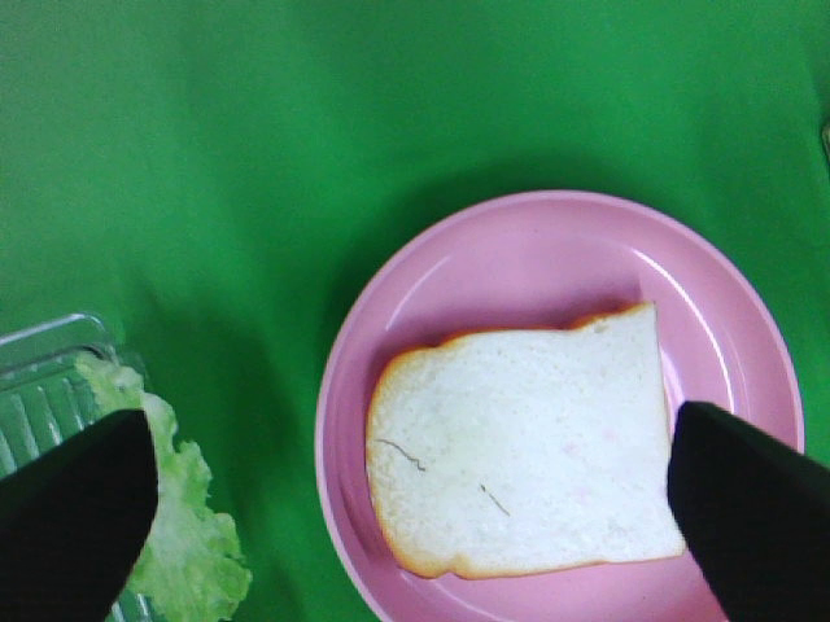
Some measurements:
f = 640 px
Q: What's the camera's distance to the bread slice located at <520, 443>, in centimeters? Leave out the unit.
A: 27.2
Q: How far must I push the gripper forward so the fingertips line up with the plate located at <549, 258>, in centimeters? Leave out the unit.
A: 17.3
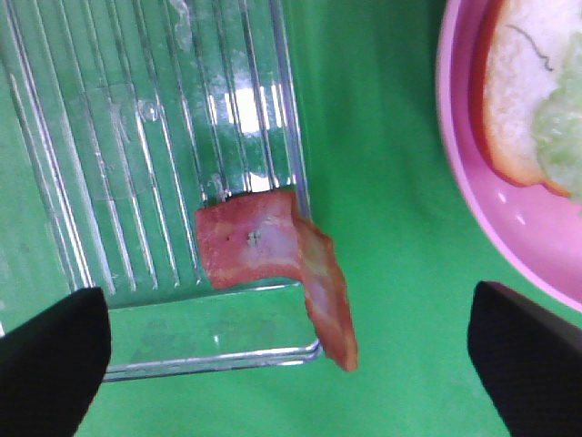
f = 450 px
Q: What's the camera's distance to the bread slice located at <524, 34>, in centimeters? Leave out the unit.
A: 16.5
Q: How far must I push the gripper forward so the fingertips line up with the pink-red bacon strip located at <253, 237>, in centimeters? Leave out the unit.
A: 9.0
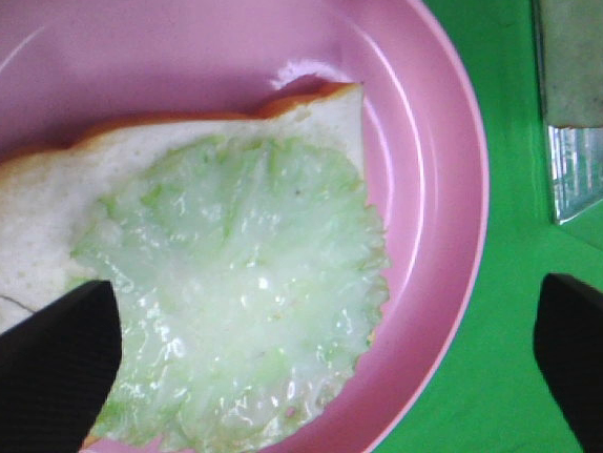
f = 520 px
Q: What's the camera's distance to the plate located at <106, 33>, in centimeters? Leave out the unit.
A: 15.6
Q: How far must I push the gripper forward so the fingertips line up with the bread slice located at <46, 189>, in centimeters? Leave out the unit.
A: 3.3
